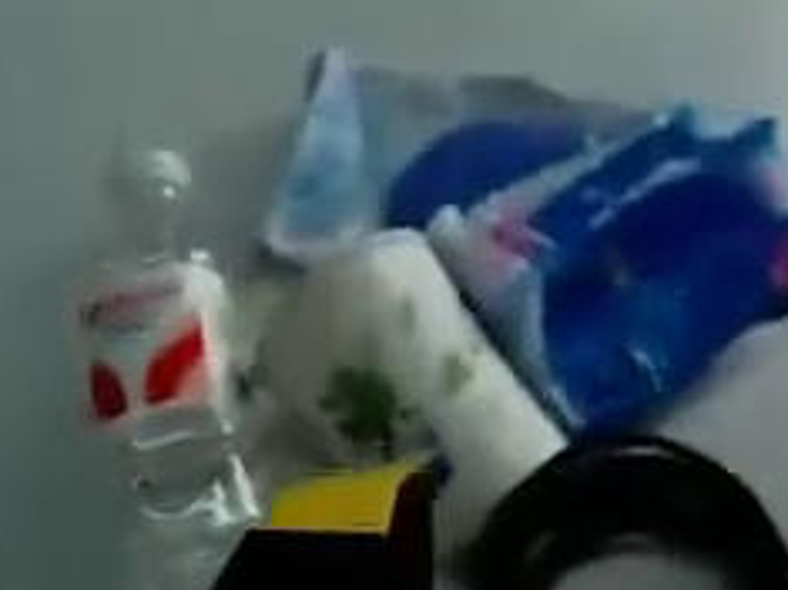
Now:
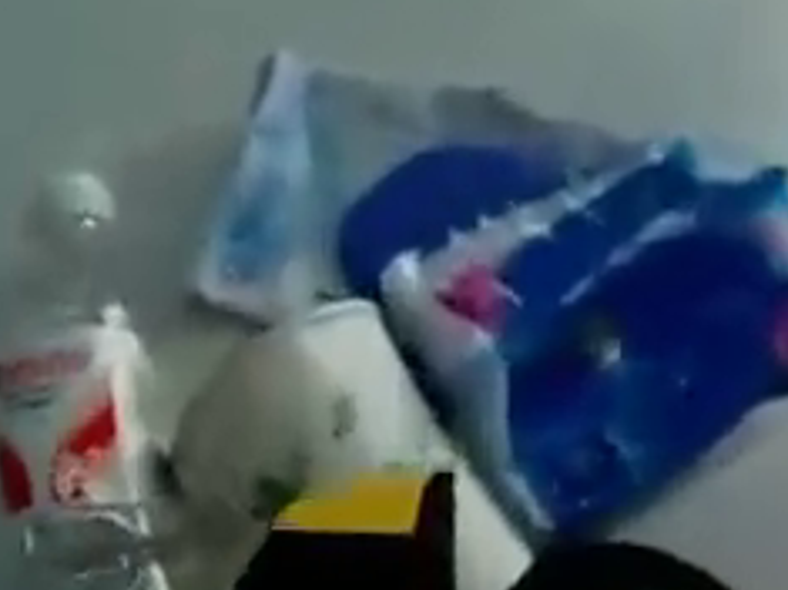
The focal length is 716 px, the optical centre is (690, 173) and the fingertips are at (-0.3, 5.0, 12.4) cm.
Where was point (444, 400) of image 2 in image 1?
[489, 319]
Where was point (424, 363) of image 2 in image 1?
[470, 290]
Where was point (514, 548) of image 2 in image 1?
[553, 432]
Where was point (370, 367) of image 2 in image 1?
[429, 284]
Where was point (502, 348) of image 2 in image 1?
[539, 268]
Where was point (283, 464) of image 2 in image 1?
[357, 360]
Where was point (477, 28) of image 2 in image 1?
[498, 26]
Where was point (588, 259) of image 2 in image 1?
[606, 199]
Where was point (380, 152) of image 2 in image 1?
[418, 131]
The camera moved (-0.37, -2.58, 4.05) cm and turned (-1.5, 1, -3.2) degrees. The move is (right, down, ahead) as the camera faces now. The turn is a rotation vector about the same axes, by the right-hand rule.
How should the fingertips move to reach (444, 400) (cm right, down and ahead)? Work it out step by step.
In image 1: (489, 319)
Lens distortion: too large to triangulate
Estimated depth ≈ 18.2 cm
Right of the camera ≈ -6.8 cm
Down from the camera ≈ 6.3 cm
From the fingertips = (right, down, depth) - fingertips = (-6.8, 6.3, 18.2) - (-0.3, 5.0, 12.4) = (-6.5, 1.3, 5.8) cm
Is that point where the fingertips would close? no
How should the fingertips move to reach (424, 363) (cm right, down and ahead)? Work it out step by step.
In image 1: (470, 290)
Lens distortion: too large to triangulate
Estimated depth ≈ 18.9 cm
Right of the camera ≈ -7.6 cm
Down from the camera ≈ 5.4 cm
From the fingertips = (right, down, depth) - fingertips = (-7.6, 5.4, 18.9) - (-0.3, 5.0, 12.4) = (-7.3, 0.4, 6.5) cm
Is that point where the fingertips would close? no
